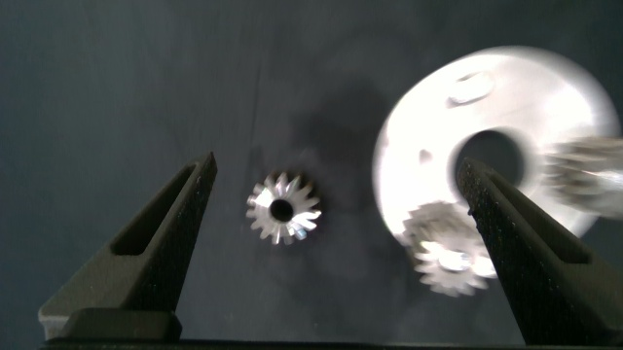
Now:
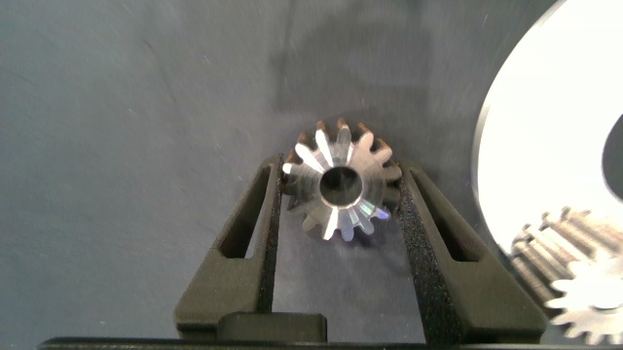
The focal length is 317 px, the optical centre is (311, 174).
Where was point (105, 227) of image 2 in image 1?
hidden
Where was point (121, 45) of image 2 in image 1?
[151, 127]
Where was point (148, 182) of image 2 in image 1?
hidden
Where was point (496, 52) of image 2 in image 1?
[377, 120]
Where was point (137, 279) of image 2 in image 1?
hidden
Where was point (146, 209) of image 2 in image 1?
hidden
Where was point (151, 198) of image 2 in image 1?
hidden
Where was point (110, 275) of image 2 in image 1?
hidden
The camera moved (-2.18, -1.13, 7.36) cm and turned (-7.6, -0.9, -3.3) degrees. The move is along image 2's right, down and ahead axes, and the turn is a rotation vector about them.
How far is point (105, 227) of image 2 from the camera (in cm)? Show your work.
Match in image 1: hidden, so can't triangulate
Depth: about 15.3 cm
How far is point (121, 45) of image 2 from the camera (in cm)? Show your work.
Match in image 1: (151, 127)
Lens distortion: small
Without the rotation = (151, 127) rotated by (7.6, 0.9, 3.3) degrees = (157, 74)
Shift in x = 157 - 121 = 36 px
Pixels from centre = 157 - 311 = -154 px
Depth = (focal length * move right - pixels from centre * move ahead) / shift = (317 * (-2.18) - (-154) * 7.36) / 36 = (-691.06 - (-1133.44)) / 36 = 442.38 / 36 = 12.3 cm
